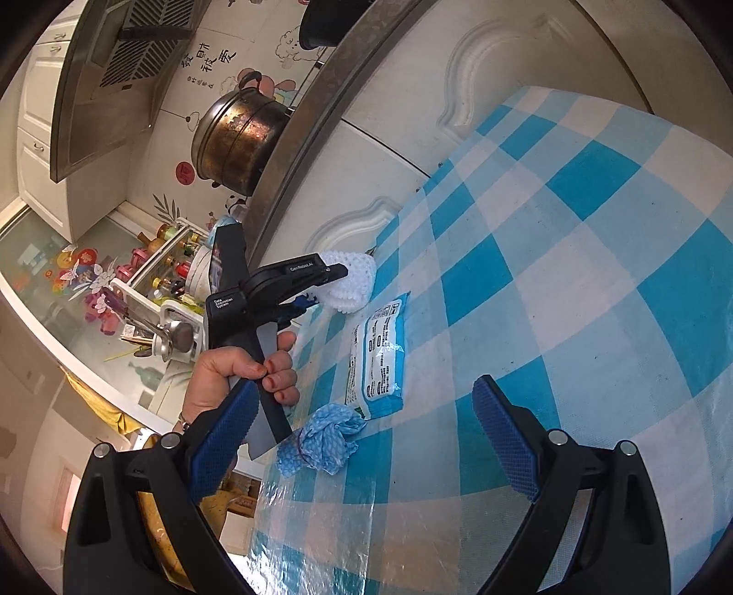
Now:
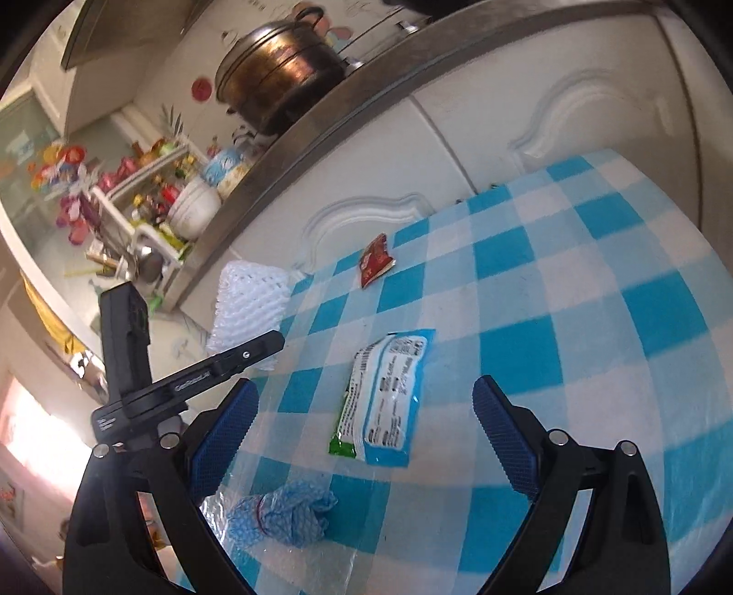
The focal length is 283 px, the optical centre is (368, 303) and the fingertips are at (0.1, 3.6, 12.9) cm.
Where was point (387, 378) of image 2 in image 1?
[373, 339]
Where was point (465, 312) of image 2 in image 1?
[429, 267]
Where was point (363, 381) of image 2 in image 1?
[357, 351]
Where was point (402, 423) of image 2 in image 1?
[390, 370]
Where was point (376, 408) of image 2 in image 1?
[368, 367]
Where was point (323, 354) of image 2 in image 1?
[335, 354]
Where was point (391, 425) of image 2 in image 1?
[382, 375]
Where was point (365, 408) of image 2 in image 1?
[360, 370]
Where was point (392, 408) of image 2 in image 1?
[380, 361]
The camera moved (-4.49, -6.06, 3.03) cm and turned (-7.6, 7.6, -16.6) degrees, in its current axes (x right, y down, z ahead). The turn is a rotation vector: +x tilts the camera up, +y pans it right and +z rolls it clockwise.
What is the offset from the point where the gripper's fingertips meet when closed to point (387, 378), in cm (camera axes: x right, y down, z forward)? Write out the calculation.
Same point in image 1: (373, 339)
Lens distortion: small
Without the rotation = (373, 339) rotated by (7.6, -7.6, 16.6) degrees = (331, 296)
Parallax in y = 296 - 378 = -82 px
Pixels from centre = 296 - 303 = -7 px
Depth = (focal length * move down - pixels from centre * move ahead) / parallax = (283 * (-6.06) - (-7) * 3.03) / (-82) = (-1714.98 - (-21.21)) / (-82) = -1693.77 / (-82) = 20.7 cm
Right of the camera ~ 1.4 cm
Down from the camera ~ 5.7 cm
From the fingertips = (right, down, depth) - fingertips = (1.4, 5.7, 20.7) - (0.1, 3.6, 12.9) = (1.3, 2.1, 7.8) cm
Between the fingers? no
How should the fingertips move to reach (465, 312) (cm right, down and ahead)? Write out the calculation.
Same point in image 1: (429, 267)
Lens distortion: small
Without the rotation = (429, 267) rotated by (7.6, -7.6, 16.6) degrees = (405, 243)
Parallax in y = 243 - 312 = -69 px
Pixels from centre = 243 - 303 = -60 px
Depth = (focal length * move down - pixels from centre * move ahead) / parallax = (283 * (-6.06) - (-60) * 3.03) / (-69) = (-1714.98 - (-181.8)) / (-69) = -1533.18 / (-69) = 22.2 cm
Right of the camera ~ 8.0 cm
Down from the camera ~ 0.8 cm
From the fingertips = (right, down, depth) - fingertips = (8.0, 0.8, 22.2) - (0.1, 3.6, 12.9) = (7.9, -2.8, 9.3) cm
Between the fingers? no
